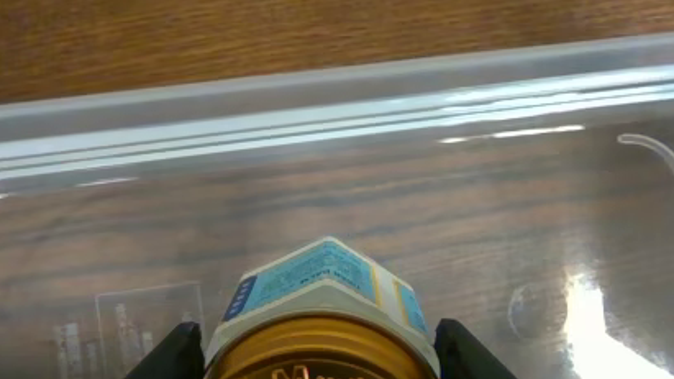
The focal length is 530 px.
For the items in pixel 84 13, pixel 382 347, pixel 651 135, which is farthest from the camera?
pixel 651 135

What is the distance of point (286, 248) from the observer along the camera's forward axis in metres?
0.162

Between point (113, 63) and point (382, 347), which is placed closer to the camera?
point (382, 347)

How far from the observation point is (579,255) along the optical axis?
173 millimetres

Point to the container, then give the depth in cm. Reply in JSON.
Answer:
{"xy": [289, 112], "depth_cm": 15.9}

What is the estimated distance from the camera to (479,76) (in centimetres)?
16.5

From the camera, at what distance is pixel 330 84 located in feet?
0.523

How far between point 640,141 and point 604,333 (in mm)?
63

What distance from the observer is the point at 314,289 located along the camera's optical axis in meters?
0.091

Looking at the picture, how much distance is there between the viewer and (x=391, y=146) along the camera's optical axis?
165mm

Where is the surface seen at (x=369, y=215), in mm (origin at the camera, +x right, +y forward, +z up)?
(10, 164, -8)

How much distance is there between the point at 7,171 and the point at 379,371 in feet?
0.425

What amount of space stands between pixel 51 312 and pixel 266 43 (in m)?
0.101

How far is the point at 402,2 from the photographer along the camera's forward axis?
0.160 meters

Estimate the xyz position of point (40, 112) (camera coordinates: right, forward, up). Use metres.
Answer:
(-0.086, 0.150, 0.022)

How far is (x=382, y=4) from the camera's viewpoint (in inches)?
6.28

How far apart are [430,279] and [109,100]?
0.110m

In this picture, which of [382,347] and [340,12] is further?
[340,12]
